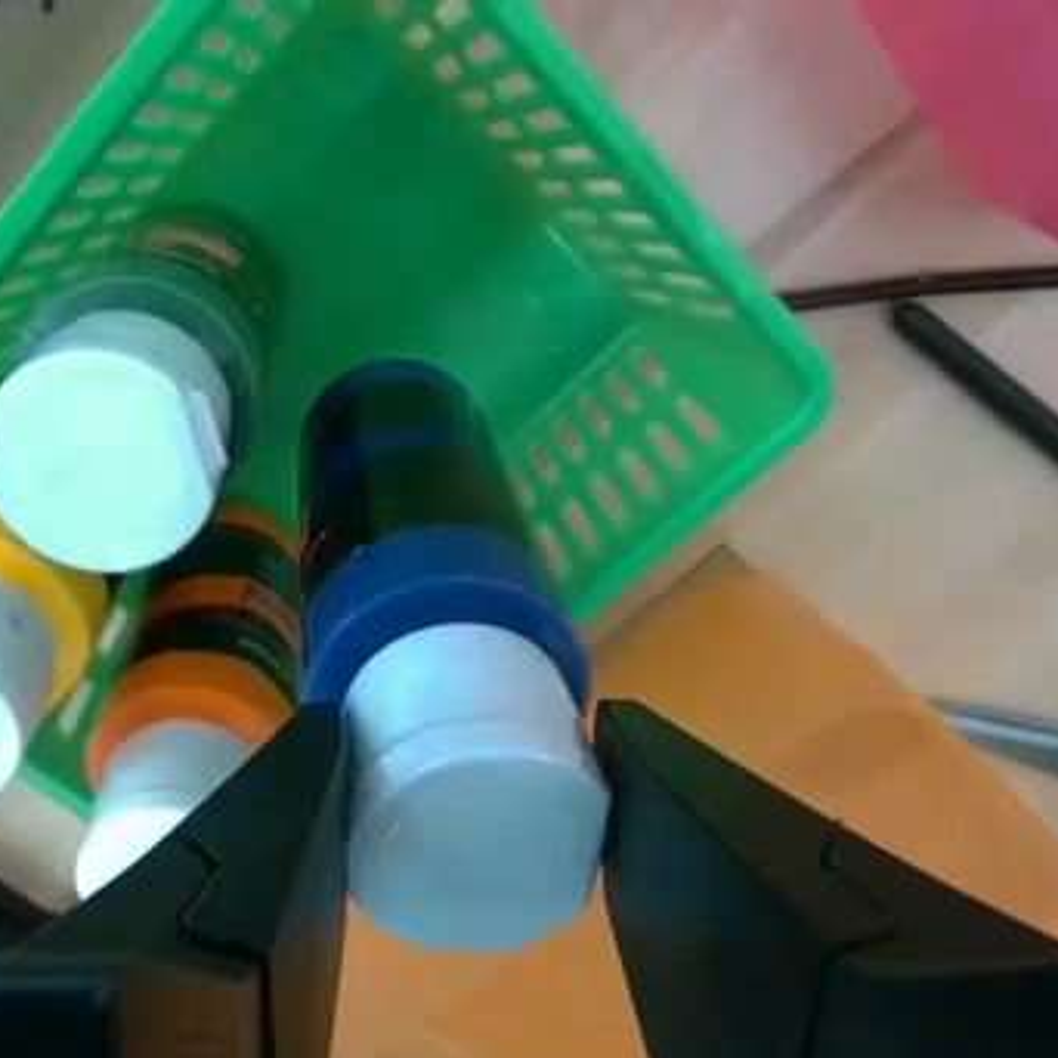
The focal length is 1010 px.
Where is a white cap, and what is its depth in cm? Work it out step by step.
Pixel: (103, 459)
Edges: (27, 358), (196, 527)
Size in the image = √((196 - 27)² + (527 - 358)²) = 239 px
Real size ≈ 2.6 cm
Depth = focal length × real size / size in the image = 1010 × 2.6 / 239 = 11.0 cm
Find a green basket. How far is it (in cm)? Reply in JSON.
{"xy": [397, 125], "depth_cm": 18.9}
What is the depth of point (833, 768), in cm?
26.6
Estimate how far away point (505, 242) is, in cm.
20.0
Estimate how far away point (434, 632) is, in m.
0.106
